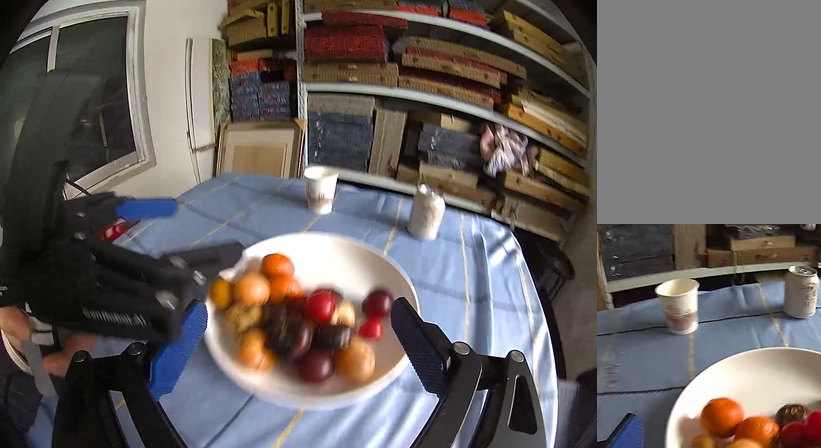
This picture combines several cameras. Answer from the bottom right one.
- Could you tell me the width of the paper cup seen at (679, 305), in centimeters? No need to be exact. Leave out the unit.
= 6
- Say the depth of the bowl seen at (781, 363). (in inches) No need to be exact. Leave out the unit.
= 13
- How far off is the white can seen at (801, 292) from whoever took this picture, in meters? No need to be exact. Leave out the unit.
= 0.43
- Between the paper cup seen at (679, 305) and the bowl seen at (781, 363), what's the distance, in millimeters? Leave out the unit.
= 188
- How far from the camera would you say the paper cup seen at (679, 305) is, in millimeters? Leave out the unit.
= 391
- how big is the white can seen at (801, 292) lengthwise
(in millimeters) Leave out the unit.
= 97
